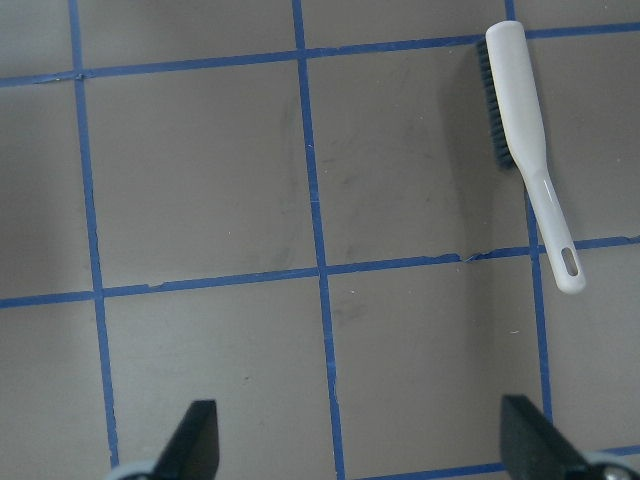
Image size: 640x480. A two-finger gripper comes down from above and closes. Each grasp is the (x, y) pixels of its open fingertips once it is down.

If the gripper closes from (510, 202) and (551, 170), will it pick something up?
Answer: Yes

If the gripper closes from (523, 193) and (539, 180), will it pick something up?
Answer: No

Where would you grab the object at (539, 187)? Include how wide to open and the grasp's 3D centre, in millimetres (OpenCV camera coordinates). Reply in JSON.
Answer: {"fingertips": [[491, 170], [551, 151]], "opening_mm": 68, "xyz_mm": [209, -81, 493]}

